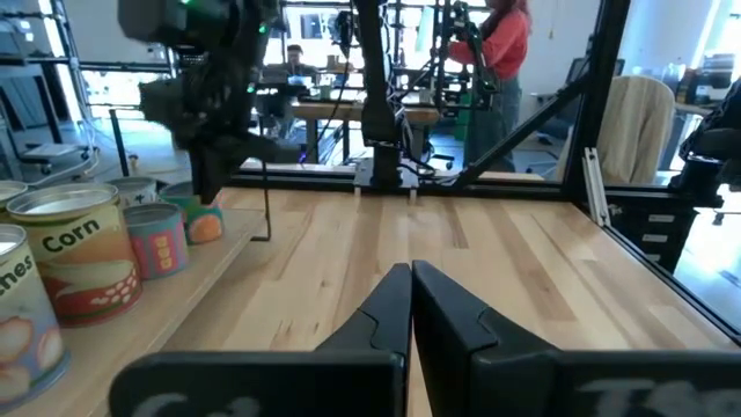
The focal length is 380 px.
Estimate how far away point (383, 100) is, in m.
0.641
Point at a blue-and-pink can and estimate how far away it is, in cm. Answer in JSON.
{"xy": [153, 219], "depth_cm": 36.0}
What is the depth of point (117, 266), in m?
0.305
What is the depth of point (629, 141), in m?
1.991
